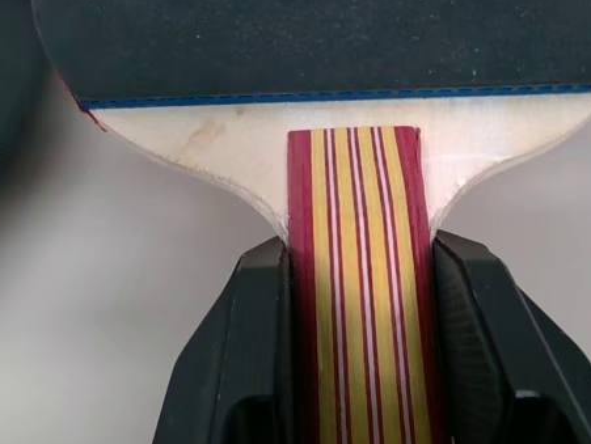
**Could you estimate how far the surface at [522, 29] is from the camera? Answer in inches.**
4.1 inches

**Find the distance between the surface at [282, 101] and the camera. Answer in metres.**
0.103 metres

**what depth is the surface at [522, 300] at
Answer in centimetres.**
6.8 centimetres

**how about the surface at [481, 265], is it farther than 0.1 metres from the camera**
nope

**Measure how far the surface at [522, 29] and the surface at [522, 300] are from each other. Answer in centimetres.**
6.5 centimetres

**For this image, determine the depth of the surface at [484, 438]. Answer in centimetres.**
6.4 centimetres

